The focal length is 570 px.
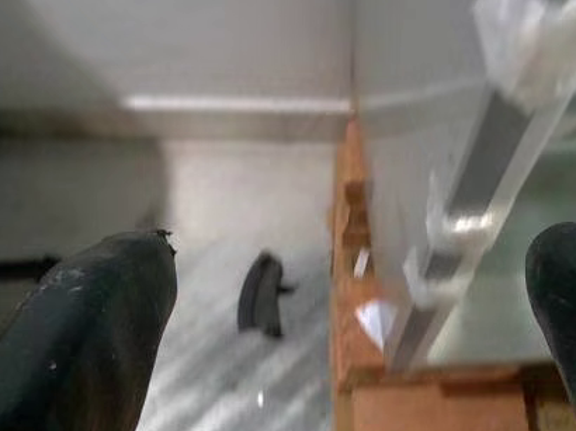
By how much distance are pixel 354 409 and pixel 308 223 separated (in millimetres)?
293

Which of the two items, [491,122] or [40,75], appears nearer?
[491,122]

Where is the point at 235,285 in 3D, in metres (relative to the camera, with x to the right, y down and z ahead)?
(-0.075, 0.102, 0.828)

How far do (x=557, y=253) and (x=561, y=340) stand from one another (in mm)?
14

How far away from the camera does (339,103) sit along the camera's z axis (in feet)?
2.791

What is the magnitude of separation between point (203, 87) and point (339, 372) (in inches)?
17.78

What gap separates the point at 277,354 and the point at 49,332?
73.7cm

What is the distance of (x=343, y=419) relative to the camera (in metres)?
0.695

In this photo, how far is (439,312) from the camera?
378 millimetres

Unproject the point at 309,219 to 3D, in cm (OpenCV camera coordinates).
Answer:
(3.3, 0.7, 86.6)

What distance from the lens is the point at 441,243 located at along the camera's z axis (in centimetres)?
28.3

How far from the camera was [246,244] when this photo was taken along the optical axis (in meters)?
0.855

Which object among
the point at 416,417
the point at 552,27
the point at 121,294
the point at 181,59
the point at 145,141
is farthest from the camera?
the point at 145,141

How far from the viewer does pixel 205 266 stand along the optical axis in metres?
0.844

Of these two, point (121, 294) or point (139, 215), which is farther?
point (139, 215)

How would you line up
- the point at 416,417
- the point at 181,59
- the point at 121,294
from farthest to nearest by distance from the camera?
the point at 181,59, the point at 416,417, the point at 121,294

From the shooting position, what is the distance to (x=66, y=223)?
2.898 feet

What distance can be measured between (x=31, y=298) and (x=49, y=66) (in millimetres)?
843

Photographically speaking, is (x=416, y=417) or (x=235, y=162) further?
(x=235, y=162)

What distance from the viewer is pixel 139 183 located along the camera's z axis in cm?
90.9

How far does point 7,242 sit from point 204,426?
1.353 feet

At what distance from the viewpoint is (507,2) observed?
0.518 feet

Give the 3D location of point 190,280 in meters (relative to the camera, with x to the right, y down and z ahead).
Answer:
(-0.141, 0.094, 0.836)
